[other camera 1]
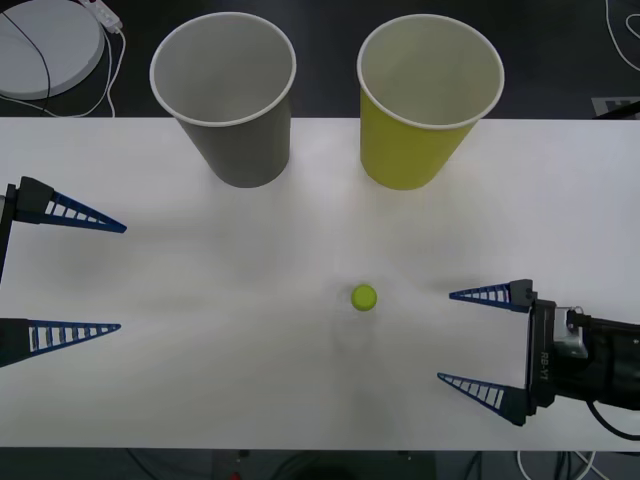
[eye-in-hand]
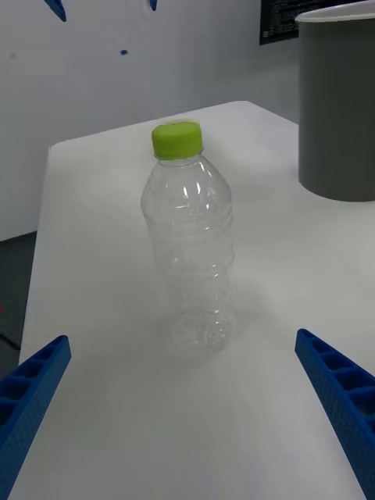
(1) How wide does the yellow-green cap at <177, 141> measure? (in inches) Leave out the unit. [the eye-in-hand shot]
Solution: 1.2
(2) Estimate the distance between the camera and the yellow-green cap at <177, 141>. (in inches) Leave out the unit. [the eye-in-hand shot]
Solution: 7.1
